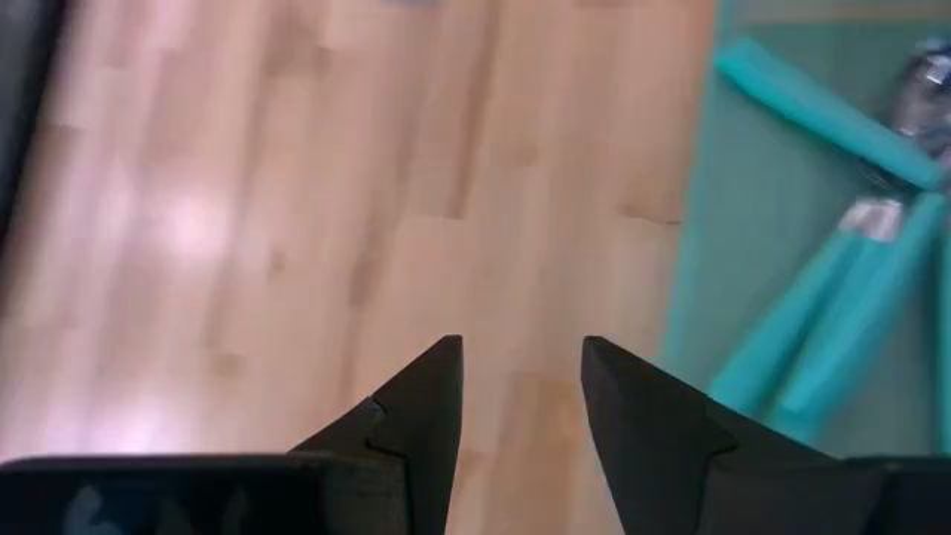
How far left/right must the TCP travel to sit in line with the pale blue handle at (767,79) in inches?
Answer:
5.1 inches right
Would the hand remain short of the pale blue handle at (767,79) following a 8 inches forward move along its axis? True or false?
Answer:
False
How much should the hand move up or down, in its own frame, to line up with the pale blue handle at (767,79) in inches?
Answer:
2.5 inches up
